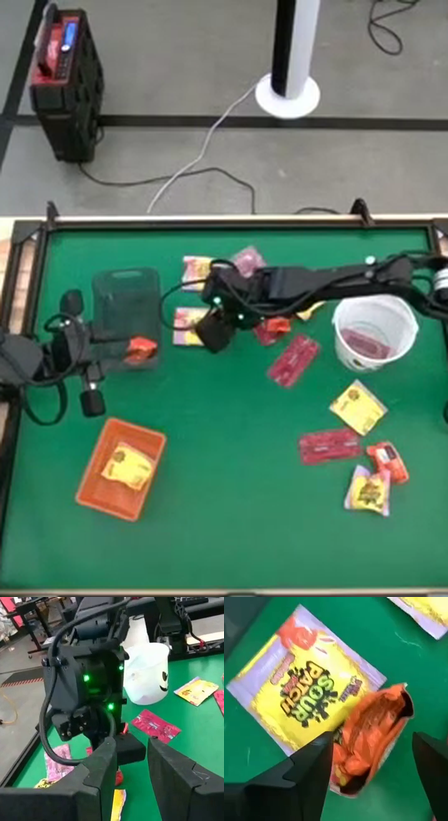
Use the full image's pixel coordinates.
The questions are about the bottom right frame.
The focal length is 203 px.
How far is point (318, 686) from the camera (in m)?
0.136
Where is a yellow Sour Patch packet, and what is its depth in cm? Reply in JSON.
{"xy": [300, 696], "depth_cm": 13.7}
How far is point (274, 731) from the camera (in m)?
0.139
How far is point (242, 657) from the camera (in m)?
0.156
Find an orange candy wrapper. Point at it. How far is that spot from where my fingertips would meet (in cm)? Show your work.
Where the fingertips would meet: at (378, 743), depth ≈ 10.9 cm
Orange candy wrapper: at (369, 731), depth ≈ 12.7 cm
Forward = object depth - fingertip depth = 12.7 - 10.9 = 1.8 cm
Right of the fingertips ≈ -0.4 cm
Down from the fingertips ≈ -0.4 cm
Distance = sqrt(forward^2 + right^2 + down^2) = sqrt(1.8^2 + (-0.4)^2 + (-0.4)^2) = 1.9 cm
